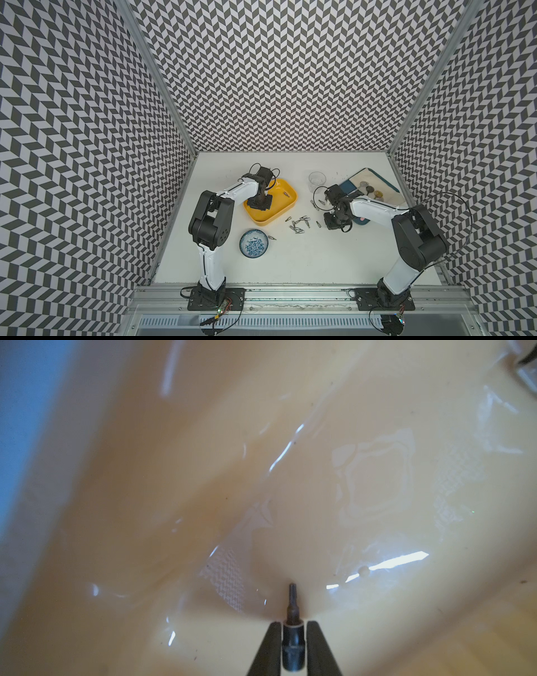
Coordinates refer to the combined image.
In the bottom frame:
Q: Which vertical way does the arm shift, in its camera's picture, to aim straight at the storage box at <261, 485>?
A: up
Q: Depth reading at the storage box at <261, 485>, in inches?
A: approximately 3 inches
